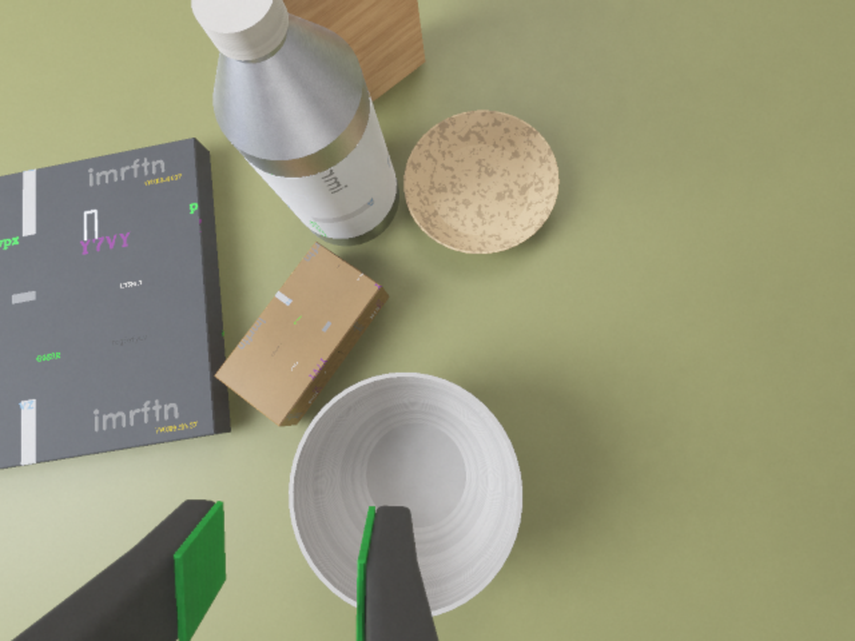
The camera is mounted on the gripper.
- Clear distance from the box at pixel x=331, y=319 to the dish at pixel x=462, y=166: 4.4cm
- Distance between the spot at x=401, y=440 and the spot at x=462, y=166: 18.4cm
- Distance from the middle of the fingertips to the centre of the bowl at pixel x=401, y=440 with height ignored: 1.3cm
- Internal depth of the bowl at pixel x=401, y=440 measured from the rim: 5.5cm
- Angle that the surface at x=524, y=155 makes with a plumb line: 55°
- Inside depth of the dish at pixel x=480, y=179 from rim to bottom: 1.3cm
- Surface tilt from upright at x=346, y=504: 39°
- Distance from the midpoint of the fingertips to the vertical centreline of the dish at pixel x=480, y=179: 18.4cm
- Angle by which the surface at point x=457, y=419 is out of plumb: 38°
